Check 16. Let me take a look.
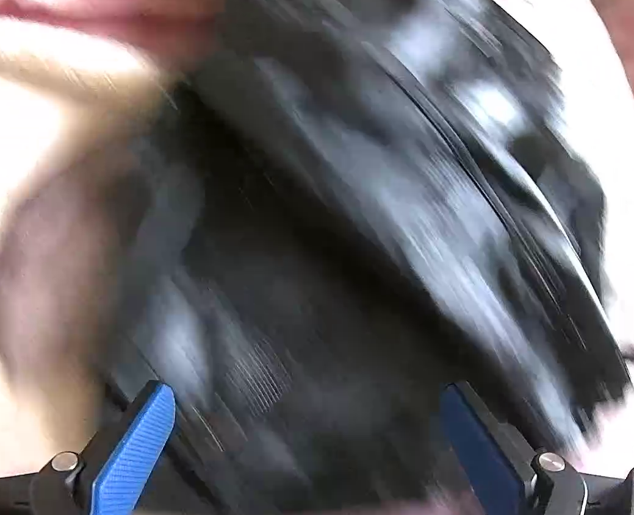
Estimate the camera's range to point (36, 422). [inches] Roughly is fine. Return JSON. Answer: {"estimate_in": 6}
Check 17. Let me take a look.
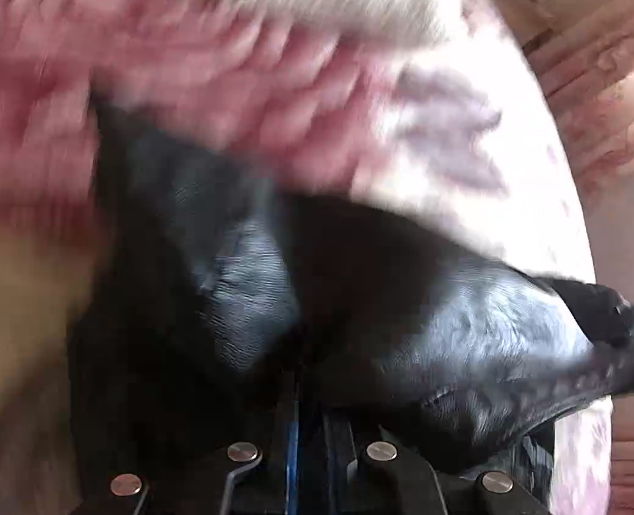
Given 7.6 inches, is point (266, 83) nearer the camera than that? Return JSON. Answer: {"estimate": false}
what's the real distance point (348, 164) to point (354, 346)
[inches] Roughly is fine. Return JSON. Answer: {"estimate_in": 8}
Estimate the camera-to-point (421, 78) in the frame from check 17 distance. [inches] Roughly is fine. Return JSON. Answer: {"estimate_in": 15}
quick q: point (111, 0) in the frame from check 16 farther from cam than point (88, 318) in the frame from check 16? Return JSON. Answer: {"estimate": true}
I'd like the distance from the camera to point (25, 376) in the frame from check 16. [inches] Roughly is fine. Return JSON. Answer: {"estimate_in": 6}
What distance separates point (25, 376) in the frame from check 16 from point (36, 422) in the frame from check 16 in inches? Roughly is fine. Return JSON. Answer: {"estimate_in": 1}
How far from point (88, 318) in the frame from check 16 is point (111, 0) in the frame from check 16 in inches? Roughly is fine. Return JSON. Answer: {"estimate_in": 10}
